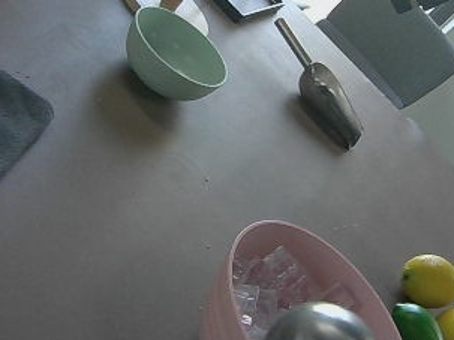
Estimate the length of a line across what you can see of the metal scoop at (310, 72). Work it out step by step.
True size ≈ 23.5 cm
Endpoints: (280, 18), (351, 145)
Size in the image = sqrt((351 - 280)^2 + (145 - 18)^2) = 145 px
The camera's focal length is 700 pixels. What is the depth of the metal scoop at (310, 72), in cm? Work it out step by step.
Depth = focal length * true size / size in the image = 700 * 23.5 / 145 = 113.4 cm
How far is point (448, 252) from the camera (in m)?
1.085
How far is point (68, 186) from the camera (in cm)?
62.2
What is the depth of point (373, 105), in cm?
132.8
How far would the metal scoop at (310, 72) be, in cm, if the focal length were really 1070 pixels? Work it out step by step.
Depth = focal length * true size / size in the image = 1070 * 23.5 / 145 = 173.4 cm
